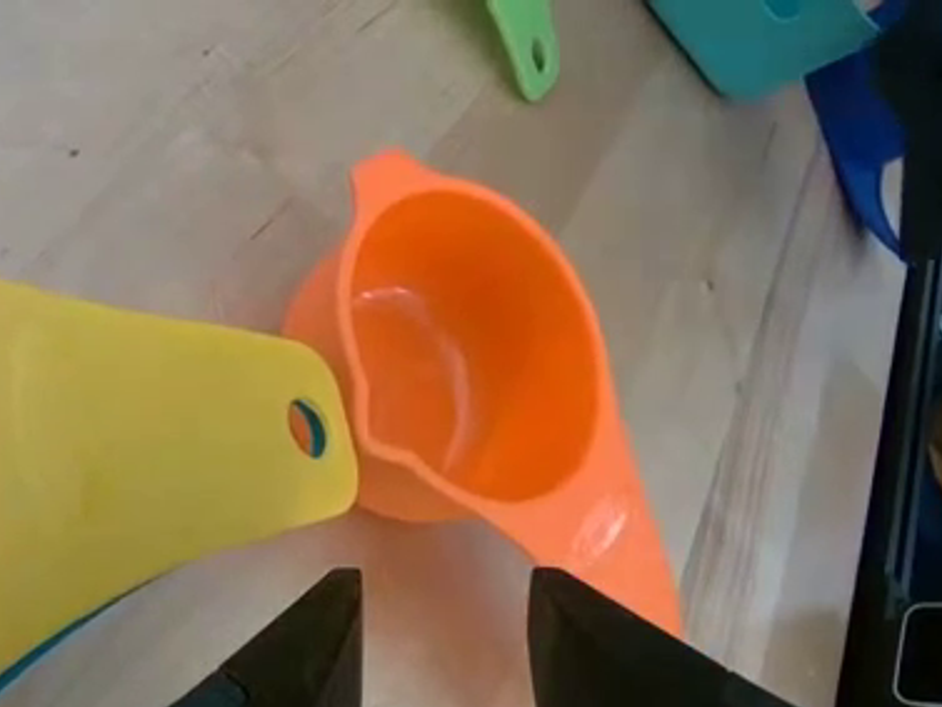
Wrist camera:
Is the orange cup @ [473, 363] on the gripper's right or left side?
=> Right.
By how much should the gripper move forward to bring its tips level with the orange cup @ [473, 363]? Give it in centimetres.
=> 10.3 cm.
